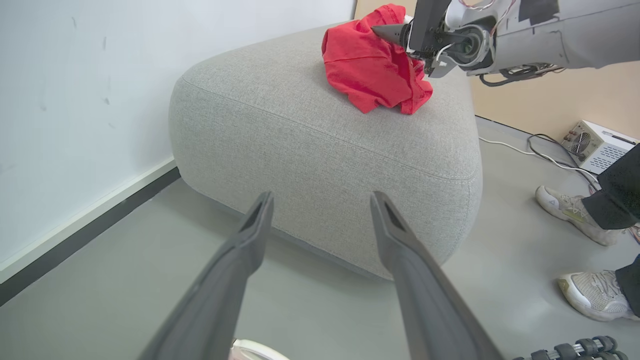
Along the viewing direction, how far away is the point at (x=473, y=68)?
28.1 centimeters

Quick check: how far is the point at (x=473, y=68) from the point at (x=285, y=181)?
28.7 centimeters

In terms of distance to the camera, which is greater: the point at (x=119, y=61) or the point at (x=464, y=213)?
The point at (x=119, y=61)

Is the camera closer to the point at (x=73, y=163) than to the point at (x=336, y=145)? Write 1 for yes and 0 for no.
0

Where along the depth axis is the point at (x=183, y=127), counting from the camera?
40.1 centimeters

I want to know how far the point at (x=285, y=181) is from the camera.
37.9 centimeters

